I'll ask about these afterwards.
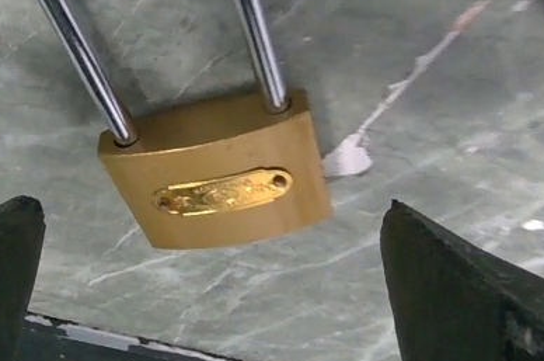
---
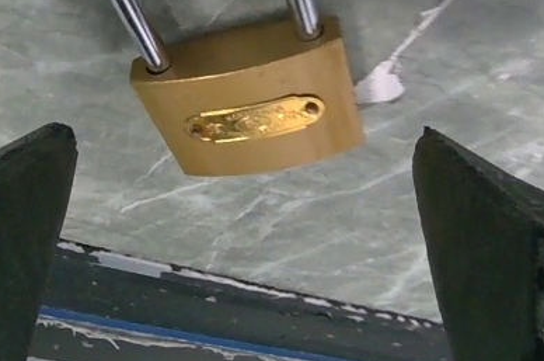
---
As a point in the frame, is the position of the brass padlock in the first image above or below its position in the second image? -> below
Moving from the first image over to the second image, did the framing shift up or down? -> down
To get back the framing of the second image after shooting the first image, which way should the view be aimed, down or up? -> down
